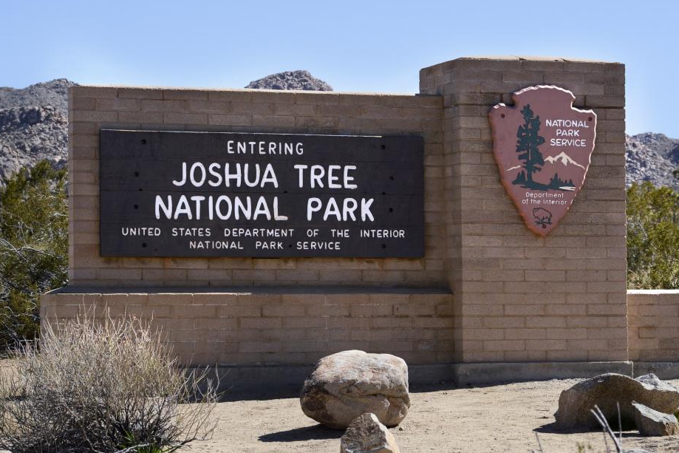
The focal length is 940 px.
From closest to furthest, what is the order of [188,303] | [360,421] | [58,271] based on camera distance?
[360,421] < [188,303] < [58,271]

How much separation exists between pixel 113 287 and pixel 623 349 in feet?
23.1

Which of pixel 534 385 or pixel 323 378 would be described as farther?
pixel 534 385

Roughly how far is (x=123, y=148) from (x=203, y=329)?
2.61 metres

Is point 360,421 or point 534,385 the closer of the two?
point 360,421

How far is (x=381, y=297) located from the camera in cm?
1269

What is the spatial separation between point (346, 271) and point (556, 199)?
9.99 feet

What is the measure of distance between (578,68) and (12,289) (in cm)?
1077

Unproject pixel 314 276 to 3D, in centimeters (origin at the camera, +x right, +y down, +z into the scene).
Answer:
(-34, 68, 1282)

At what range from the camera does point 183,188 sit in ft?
41.1

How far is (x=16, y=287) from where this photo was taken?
57.5 feet

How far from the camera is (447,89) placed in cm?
1314

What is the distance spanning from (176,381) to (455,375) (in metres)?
5.44

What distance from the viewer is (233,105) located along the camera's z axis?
12789 millimetres

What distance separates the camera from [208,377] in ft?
40.2

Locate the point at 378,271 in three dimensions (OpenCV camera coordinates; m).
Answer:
(0.54, 0.62, 13.00)

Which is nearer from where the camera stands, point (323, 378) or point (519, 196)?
point (323, 378)

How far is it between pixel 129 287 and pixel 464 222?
179 inches

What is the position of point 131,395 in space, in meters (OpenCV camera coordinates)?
(-1.73, 1.41, 7.84)

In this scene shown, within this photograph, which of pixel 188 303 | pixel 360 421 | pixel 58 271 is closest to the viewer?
pixel 360 421

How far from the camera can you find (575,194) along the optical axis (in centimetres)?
1303

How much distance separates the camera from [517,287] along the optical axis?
12822 millimetres

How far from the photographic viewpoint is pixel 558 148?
42.7ft
